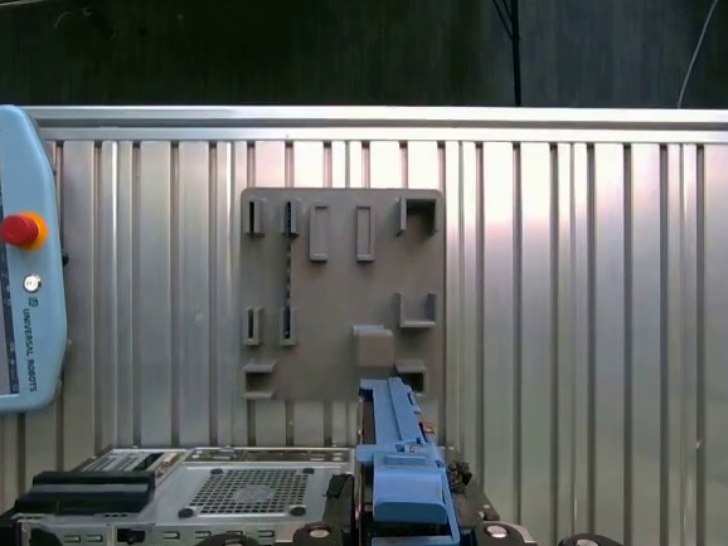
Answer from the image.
**Distance, the spot at pixel 18,525 to the spot at pixel 66,94 (cm)? Just the number.**
131.8

**distance camera the spot at pixel 66,94
Report lengths in cm. Just the number.**
134.0

**Please report the distance between the lens and the spot at pixel 510,539. Report lengths in cm. Just the number.**
10.4

